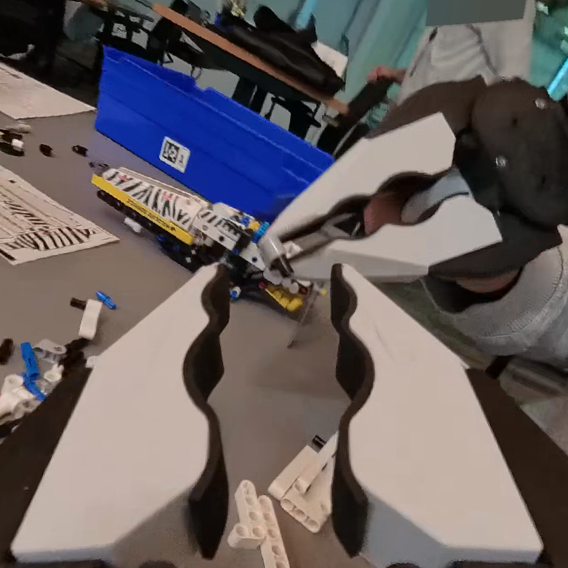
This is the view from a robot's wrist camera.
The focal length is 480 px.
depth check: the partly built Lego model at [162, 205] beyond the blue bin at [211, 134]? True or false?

false

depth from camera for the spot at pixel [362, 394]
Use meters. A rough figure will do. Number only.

0.09

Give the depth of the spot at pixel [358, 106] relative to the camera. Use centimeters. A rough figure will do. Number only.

213

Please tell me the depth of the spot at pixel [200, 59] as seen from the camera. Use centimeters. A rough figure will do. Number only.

193

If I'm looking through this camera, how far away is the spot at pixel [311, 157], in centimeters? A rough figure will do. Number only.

76

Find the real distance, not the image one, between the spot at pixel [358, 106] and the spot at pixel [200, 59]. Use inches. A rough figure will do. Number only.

27

